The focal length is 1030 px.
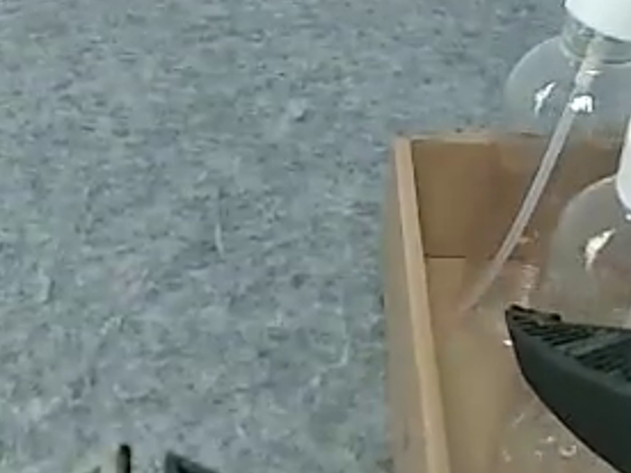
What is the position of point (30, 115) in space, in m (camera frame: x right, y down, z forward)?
(-0.127, -0.054, 0.458)

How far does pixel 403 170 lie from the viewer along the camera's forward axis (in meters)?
0.35

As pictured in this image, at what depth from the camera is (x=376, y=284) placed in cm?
39.2

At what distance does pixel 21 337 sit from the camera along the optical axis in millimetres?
375

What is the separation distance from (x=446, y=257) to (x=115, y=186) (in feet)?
0.46

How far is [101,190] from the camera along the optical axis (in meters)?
0.43

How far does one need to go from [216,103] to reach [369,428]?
0.19 metres

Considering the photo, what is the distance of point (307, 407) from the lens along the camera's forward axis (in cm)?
35.1

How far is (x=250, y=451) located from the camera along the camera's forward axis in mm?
337

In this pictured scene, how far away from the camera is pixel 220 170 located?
0.44m

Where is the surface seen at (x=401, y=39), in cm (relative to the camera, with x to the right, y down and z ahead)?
(4.0, -9.3, 50.2)

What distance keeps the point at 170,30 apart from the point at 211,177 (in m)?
0.10

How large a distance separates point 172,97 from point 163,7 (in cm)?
6.9

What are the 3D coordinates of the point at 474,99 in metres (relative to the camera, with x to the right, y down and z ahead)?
(0.071, -0.061, 0.474)

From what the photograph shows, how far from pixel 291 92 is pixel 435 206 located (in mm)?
121

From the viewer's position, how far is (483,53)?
0.50 meters

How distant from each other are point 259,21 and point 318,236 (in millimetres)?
146

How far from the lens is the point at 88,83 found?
47.5cm
